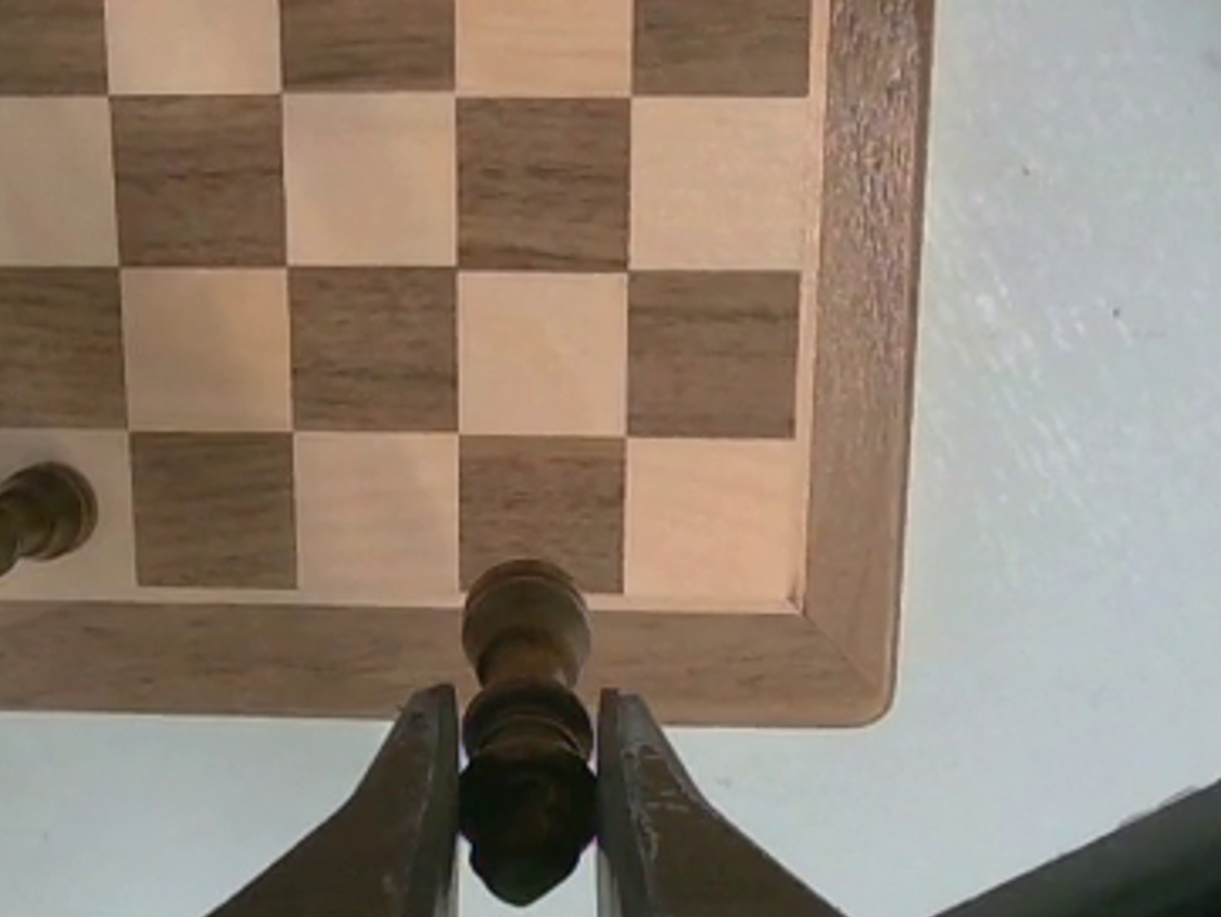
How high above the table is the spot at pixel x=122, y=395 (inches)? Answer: It's 1.0 inches up.
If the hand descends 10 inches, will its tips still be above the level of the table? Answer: No.
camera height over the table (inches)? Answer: The camera is at 10.4 inches.
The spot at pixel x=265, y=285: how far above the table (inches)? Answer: Its height is 1.0 inches.
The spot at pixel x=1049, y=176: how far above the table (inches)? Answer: It's 0.0 inches up.
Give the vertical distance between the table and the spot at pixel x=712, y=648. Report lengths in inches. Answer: Its height is 1.0 inches.
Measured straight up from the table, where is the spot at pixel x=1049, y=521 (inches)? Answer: It's 0.0 inches up.
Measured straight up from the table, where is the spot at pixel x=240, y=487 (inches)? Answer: Its height is 1.0 inches.
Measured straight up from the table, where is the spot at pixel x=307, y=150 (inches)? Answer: Its height is 1.0 inches.
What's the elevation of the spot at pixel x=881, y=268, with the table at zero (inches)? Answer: Its height is 1.0 inches.
